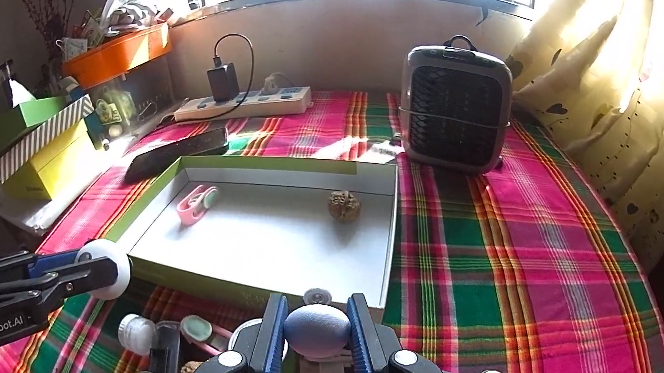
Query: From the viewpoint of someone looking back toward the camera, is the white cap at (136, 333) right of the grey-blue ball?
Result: Yes
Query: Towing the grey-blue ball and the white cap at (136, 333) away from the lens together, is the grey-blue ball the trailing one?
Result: Yes
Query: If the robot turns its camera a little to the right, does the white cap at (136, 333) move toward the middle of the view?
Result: No
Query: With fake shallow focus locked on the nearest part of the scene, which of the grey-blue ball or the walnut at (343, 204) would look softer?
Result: The walnut
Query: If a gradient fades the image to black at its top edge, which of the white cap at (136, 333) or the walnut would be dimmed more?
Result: The walnut
